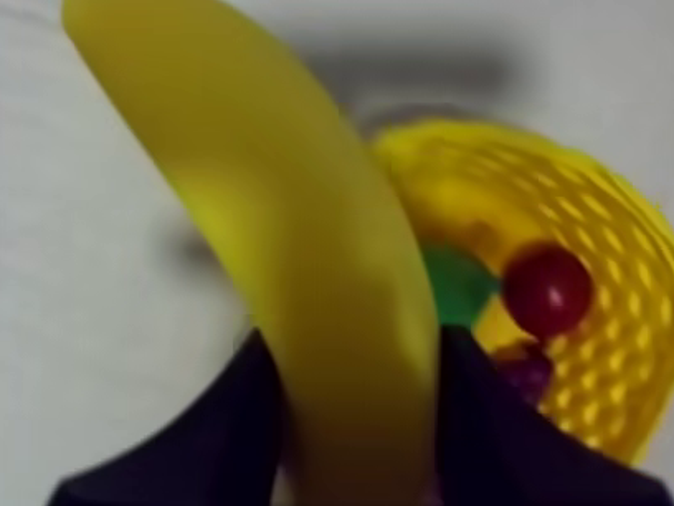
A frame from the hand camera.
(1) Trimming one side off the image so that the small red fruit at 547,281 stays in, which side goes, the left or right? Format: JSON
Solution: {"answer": "left"}
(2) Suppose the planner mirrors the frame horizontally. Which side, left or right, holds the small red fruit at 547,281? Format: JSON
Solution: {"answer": "left"}
